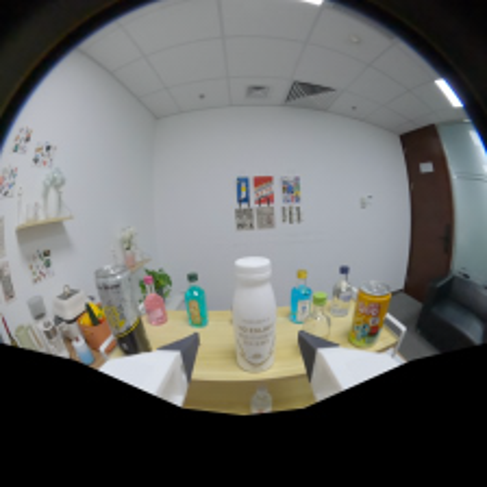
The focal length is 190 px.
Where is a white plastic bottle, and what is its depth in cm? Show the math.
Pixel: (253, 316)
Opposite edges: (233, 315), (275, 315)
Size in the image = 275 - 233 = 42 px
Actual size ≈ 4.6 cm
Distance = focal length * actual size / size in the image = 190 * 4.6 / 42 = 20.8 cm
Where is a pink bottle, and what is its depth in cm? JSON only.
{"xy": [155, 311], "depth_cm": 31.9}
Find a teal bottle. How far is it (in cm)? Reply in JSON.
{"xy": [196, 301], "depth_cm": 31.6}
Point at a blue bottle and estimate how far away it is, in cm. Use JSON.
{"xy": [301, 298], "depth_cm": 31.0}
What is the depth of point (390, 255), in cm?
211.0
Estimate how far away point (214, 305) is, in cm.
215.8
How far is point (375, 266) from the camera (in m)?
2.125
